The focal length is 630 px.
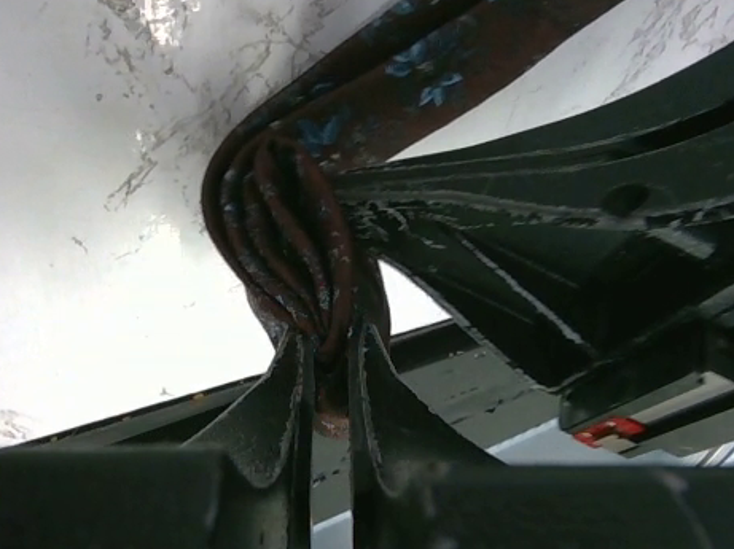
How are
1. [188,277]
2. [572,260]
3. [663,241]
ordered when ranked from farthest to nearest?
[188,277] → [572,260] → [663,241]

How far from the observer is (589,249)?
0.473 ft

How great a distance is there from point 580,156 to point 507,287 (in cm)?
4.1

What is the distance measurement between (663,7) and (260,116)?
159 mm

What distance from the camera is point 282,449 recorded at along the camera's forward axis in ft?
0.254

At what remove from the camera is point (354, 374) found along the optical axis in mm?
108

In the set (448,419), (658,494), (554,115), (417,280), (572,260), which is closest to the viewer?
(658,494)

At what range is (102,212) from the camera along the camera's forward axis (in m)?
0.165

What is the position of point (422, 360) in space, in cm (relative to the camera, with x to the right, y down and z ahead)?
(2.7, 4.2, 30.8)

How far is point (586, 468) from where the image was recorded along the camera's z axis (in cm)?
3.5

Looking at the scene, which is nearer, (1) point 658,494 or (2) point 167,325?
(1) point 658,494

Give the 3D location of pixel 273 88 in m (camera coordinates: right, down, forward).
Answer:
(-0.026, -0.051, 0.168)

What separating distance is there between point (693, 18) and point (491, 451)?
28.4cm

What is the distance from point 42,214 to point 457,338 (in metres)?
0.207

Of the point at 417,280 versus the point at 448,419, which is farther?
the point at 448,419

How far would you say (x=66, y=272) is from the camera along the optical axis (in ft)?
0.563

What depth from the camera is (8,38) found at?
0.127 m

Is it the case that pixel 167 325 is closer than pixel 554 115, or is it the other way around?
pixel 167 325

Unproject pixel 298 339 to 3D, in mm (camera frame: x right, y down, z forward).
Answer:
(-14, 13, 129)

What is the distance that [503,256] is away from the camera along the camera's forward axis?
0.154m

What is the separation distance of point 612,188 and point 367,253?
0.210 ft

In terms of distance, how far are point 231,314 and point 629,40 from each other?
17.6 cm

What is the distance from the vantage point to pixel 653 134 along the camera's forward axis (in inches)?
5.03
